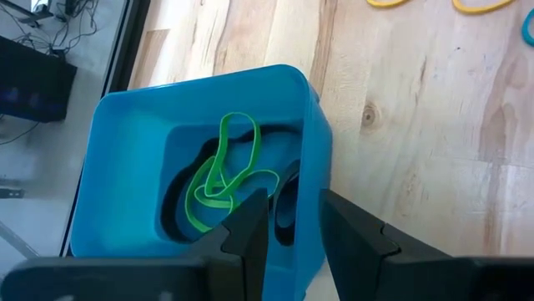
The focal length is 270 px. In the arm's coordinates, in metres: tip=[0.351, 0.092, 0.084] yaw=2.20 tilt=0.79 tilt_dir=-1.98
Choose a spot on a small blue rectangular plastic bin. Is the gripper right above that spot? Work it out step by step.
Small blue rectangular plastic bin: pixel (154, 122)
Going straight down, the gripper lands at: (304, 203)
Offset right in the image: about -0.157 m
Offset up in the image: about 0.088 m
Image right, in the arm's axes = (cos(yaw), sin(yaw)) = (cos(2.20), sin(2.20)) = (-0.589, 0.808)
Image up, in the arm's axes = (-sin(yaw), cos(yaw)) = (-0.808, -0.589)
Move = offset right * image right + offset up * image up = -0.157 * (-0.589, 0.808) + 0.088 * (-0.808, -0.589) = (0.021, -0.179) m
Target = tip + move = (0.351, 0.092) + (0.021, -0.179) = (0.372, -0.087) m
Distance to move = sqrt(0.021^2 + (-0.179)^2) = 0.180 m
Lined up (within 0.02 m)? 0.180 >= 0.02, so no
